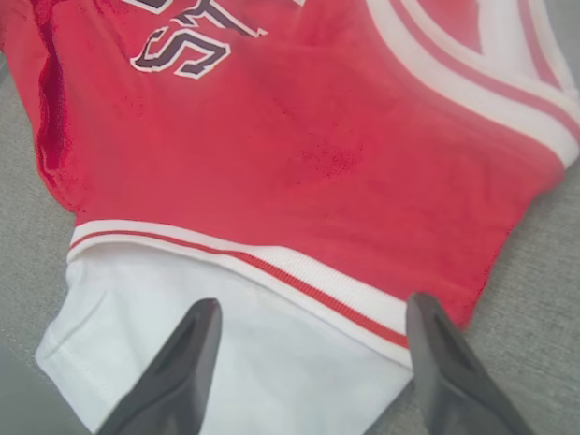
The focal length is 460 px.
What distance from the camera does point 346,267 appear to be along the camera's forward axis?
144mm

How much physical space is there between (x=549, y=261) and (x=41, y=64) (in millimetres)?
252

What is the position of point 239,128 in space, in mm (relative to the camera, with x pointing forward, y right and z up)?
(180, -19, 34)

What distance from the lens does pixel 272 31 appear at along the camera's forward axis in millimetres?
196

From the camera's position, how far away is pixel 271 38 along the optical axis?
190 mm

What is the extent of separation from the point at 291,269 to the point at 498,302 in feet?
0.21

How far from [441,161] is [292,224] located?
52 mm

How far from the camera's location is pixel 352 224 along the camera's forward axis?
0.15m

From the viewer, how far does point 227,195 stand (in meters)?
0.17

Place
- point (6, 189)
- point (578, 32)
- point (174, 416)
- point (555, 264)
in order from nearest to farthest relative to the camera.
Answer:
1. point (174, 416)
2. point (555, 264)
3. point (578, 32)
4. point (6, 189)

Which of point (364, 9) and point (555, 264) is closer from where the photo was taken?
point (555, 264)

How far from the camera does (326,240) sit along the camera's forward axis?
150mm

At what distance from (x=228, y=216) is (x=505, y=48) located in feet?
0.37

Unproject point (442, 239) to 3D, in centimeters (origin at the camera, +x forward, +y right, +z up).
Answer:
(13.4, 4.5, -0.7)

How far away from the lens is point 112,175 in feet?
0.66

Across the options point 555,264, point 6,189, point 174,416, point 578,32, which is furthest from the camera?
point 6,189

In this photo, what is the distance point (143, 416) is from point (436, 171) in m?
0.11

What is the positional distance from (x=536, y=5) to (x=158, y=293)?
17.2cm

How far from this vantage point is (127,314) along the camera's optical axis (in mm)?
178

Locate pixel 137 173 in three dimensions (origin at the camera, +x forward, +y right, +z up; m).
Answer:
(0.196, -0.063, 0.018)

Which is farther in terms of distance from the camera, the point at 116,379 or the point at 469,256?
the point at 116,379

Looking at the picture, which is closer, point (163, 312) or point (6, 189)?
point (163, 312)

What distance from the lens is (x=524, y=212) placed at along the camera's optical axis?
12.9 centimetres
